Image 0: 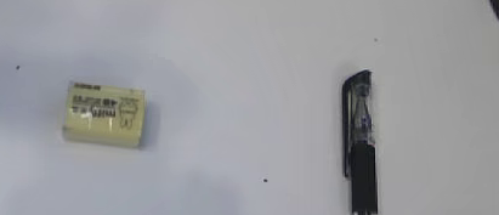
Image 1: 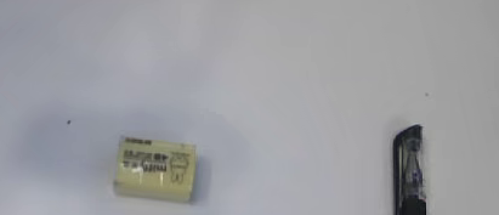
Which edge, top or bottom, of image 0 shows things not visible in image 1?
bottom
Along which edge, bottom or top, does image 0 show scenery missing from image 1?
bottom
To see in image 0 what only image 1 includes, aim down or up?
up
